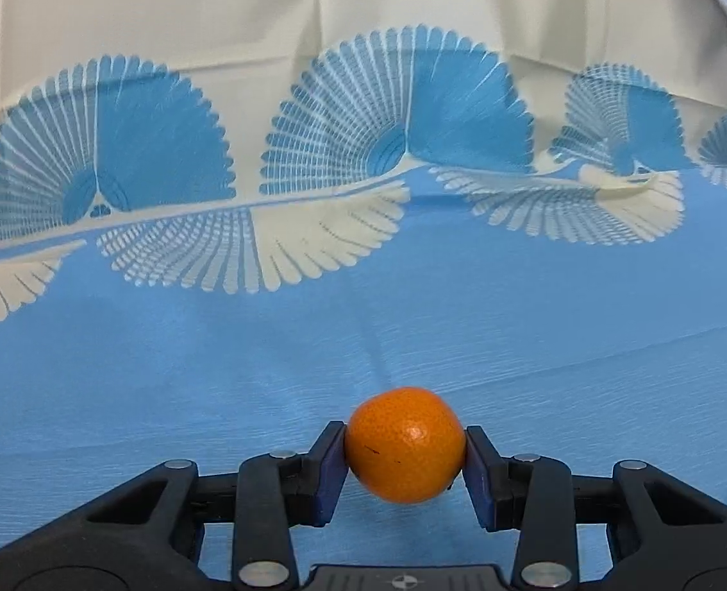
What's the depth to the bright orange mandarin located at 404,443 in metres? Leave out the unit.
=> 0.113
How much distance separates the camera from the point at 386,87 in metres? Leave out the unit.
=> 0.409
In terms of distance to the camera, which is greater: the point at 645,246 or the point at 628,157?
=> point at 628,157
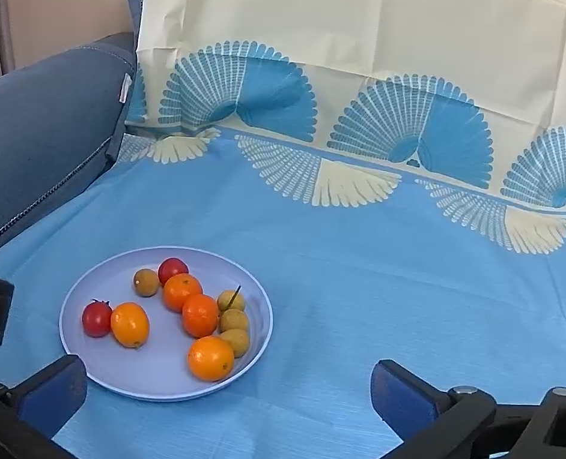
What's the depth to the point at 379,344 in metres? Leave out the unit.
=> 0.416
How much distance separates the camera from the point at 160,115 in metres? Leave out the unit.
=> 0.702
In terms of distance to the camera, which is greater: the point at 228,432 or the point at 152,79?
=> point at 152,79
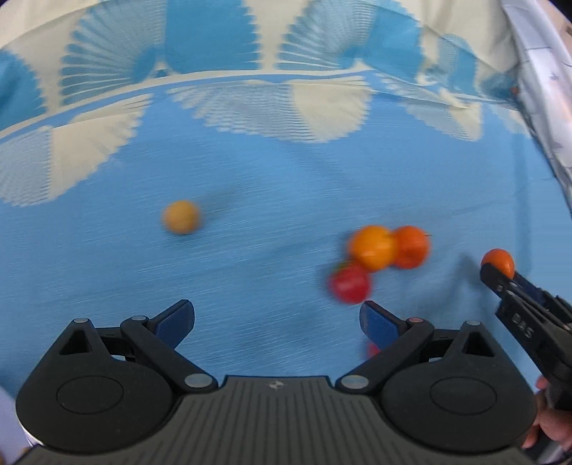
What's the depth to the point at 378,427 in metres? Leave out the unit.
=> 0.043
How much distance separates the camera from the point at 412,223 in metres? Leave out the unit.
=> 0.231
